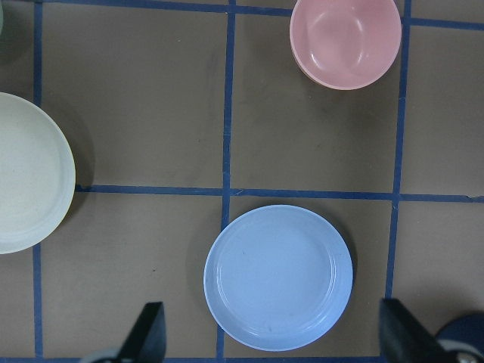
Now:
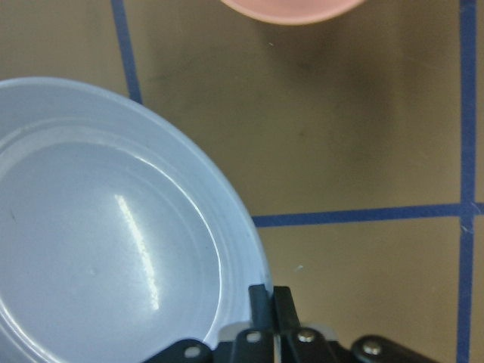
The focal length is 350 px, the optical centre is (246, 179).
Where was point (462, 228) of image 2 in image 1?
[393, 206]
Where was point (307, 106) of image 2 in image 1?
[323, 131]
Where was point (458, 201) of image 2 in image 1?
[391, 192]
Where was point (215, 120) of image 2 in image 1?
[273, 131]
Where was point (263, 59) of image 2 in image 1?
[304, 103]
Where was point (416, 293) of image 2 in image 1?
[367, 243]
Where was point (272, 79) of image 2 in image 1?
[307, 114]
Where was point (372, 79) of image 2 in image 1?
[356, 123]
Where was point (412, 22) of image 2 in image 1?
[377, 99]
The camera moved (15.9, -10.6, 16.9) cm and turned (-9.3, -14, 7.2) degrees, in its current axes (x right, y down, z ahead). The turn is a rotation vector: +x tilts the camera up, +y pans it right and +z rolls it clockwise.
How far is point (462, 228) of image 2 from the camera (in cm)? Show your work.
In image 1: (393, 206)
Lens distortion: small
Without the rotation = (393, 206) rotated by (9.3, 14, -7.2) degrees = (508, 121)
Disparity in y = 121 − 228 = -107 px
Pixels from centre = 121 − 179 = -58 px
Depth = (focal length × move down − pixels from centre × move ahead) ÷ disparity = (350 × (-10.6) − (-58) × 16.9) ÷ (-107) = (-3710 − (-980.2)) ÷ (-107) = -2729.8 ÷ (-107) = 25.5 cm
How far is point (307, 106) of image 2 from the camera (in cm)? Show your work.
In image 1: (323, 131)
Lens distortion: small
Without the rotation = (323, 131) rotated by (9.3, 14, -7.2) degrees = (413, 47)
Disparity in x = 413 − 307 = 106 px
Pixels from centre = 413 − 246 = 167 px
Depth = (focal length × move right − pixels from centre × move ahead) ÷ disparity = (350 × 15.9 − 167 × 16.9) ÷ 106 = (5565 − 2822.3) ÷ 106 = 2742.7 ÷ 106 = 25.9 cm
